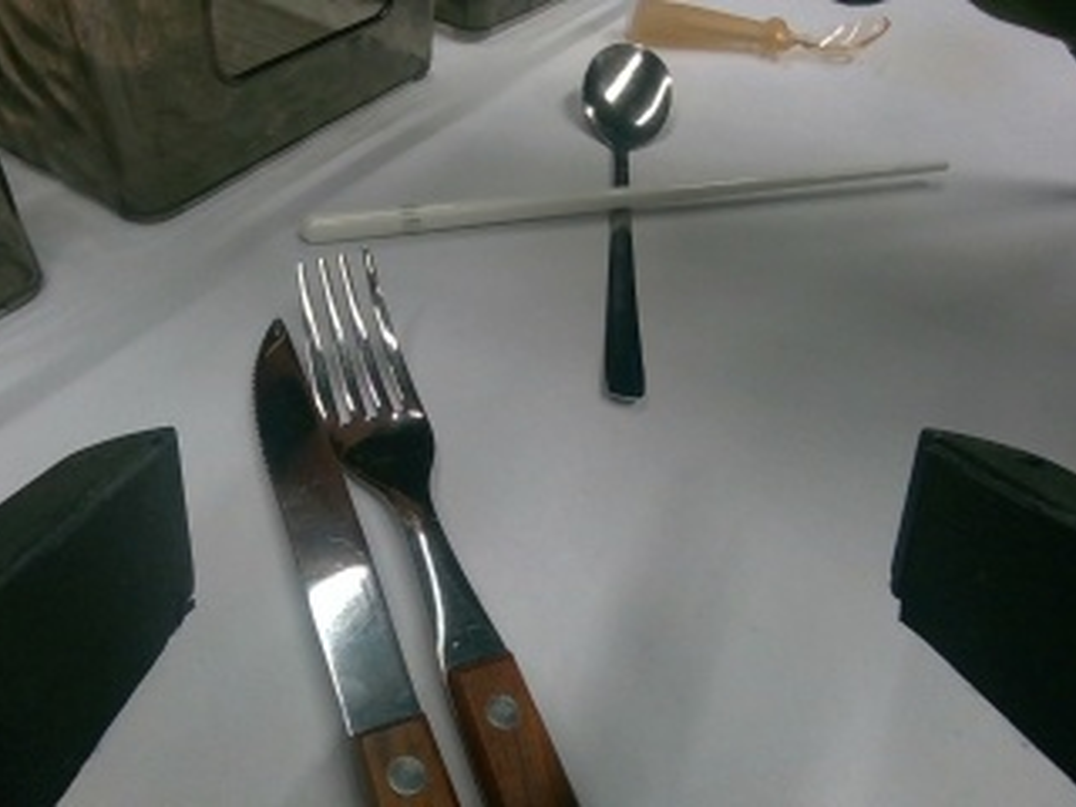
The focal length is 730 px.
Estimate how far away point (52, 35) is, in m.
0.181
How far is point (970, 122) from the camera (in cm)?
32.9
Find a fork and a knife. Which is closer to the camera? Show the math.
Fork: at (368, 398), depth: about 17.9 cm
Knife: at (388, 727), depth: about 12.2 cm
Comparison: 12.2 < 17.9
Closer: knife
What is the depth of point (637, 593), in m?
0.155
